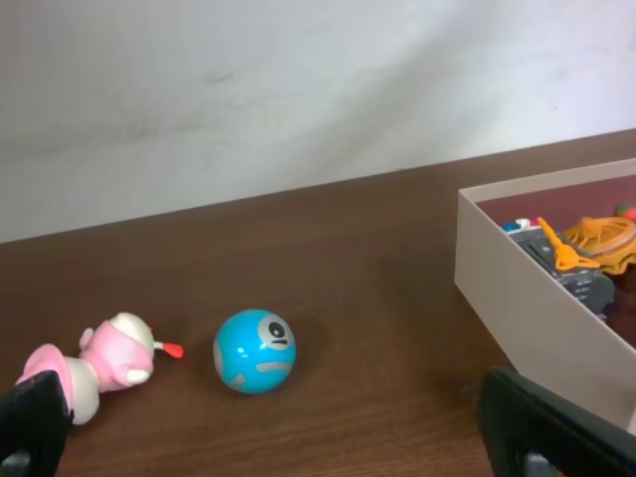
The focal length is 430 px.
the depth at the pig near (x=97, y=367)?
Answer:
12 in
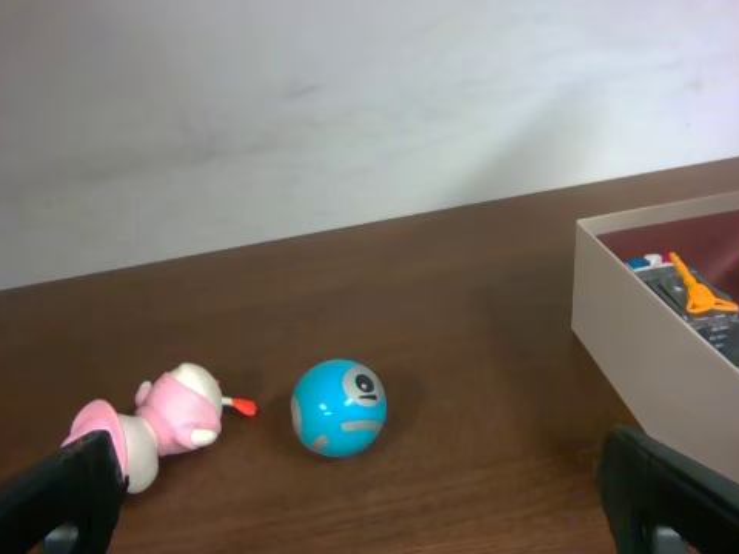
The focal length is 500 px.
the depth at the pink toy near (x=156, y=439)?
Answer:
12 in
